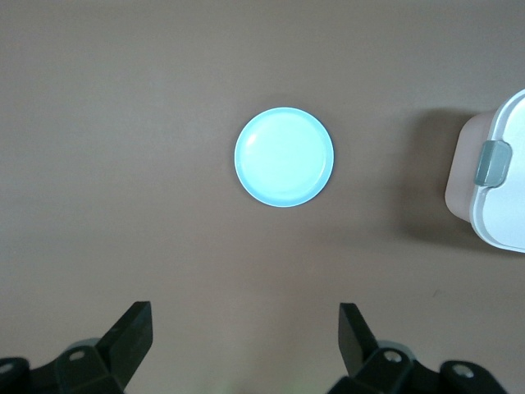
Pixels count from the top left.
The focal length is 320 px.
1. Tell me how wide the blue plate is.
about 18.8 cm
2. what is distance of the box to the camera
about 45.3 cm
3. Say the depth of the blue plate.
about 60.9 cm
